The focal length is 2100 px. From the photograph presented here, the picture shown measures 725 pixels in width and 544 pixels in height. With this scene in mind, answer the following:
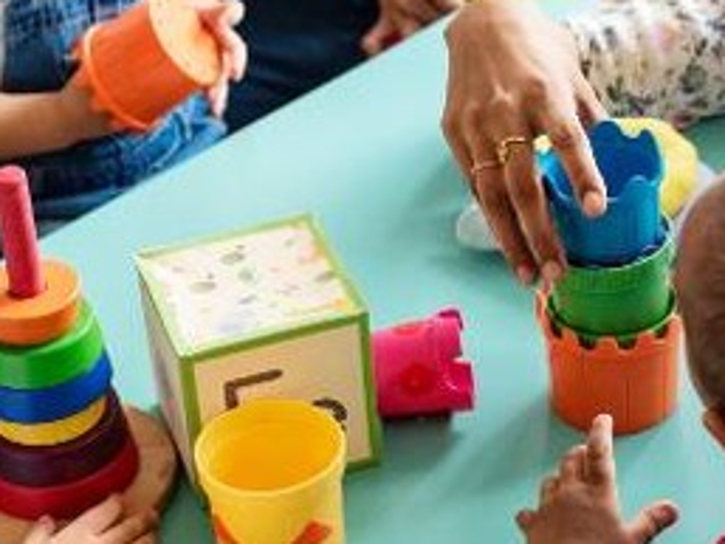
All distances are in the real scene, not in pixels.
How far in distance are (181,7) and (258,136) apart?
0.45 ft

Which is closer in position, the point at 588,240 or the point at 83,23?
the point at 588,240

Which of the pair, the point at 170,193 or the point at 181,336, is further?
the point at 170,193

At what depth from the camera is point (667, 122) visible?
1701 mm

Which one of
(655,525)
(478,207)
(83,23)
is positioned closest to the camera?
(655,525)

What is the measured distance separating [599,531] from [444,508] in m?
0.13

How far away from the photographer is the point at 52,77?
6.39ft

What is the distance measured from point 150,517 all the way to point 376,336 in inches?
7.8

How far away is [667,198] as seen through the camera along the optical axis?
151cm

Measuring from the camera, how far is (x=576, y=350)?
4.45 ft

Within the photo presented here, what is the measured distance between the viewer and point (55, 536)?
1.31 metres

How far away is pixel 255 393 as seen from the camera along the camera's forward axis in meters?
1.34

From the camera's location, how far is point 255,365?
1.32m

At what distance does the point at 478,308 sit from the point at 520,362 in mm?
65

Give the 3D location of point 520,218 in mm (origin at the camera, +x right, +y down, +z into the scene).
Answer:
(109, -37, 1438)

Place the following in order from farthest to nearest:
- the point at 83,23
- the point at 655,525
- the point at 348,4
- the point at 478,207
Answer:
the point at 348,4, the point at 83,23, the point at 478,207, the point at 655,525

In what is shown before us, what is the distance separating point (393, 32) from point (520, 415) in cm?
90

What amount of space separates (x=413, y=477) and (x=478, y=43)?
0.40m

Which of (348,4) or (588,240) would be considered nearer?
(588,240)

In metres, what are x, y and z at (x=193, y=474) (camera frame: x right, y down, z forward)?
(-0.11, 0.13, 1.37)

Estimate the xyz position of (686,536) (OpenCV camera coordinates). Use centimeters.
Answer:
(20, 16, 131)

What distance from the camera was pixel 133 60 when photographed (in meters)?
1.73

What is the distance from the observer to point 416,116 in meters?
1.71
